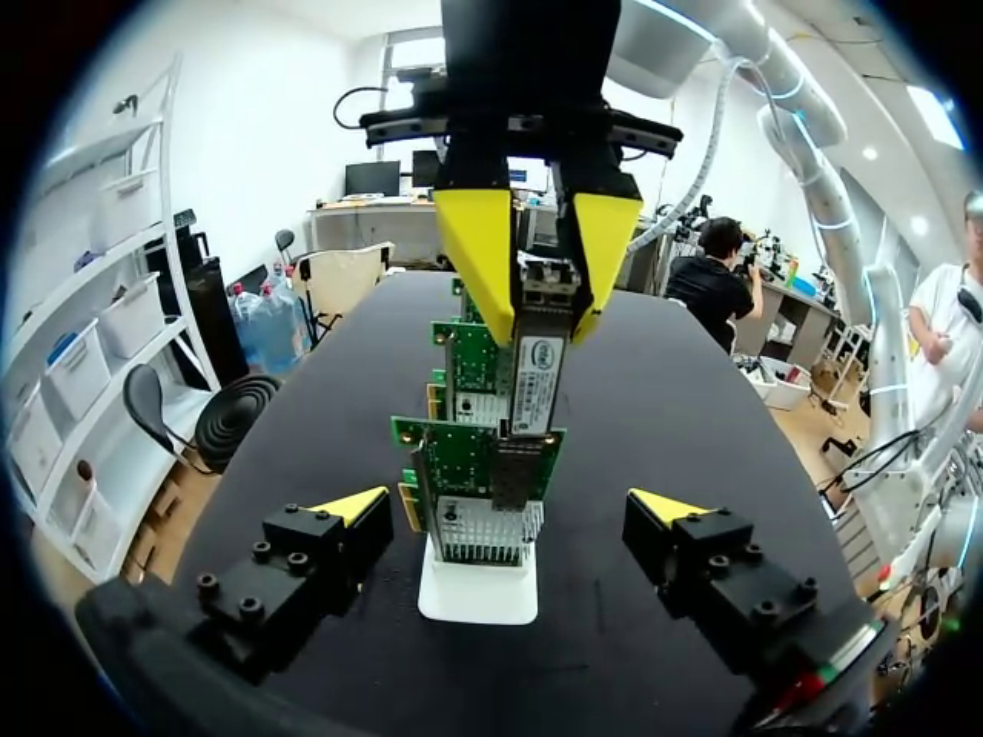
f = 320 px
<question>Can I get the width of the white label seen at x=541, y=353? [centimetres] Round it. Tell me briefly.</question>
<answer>The white label seen at x=541, y=353 is approximately 1 cm in width.</answer>
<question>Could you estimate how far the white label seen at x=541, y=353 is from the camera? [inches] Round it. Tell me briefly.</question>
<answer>The white label seen at x=541, y=353 is at a depth of 3 in.</answer>
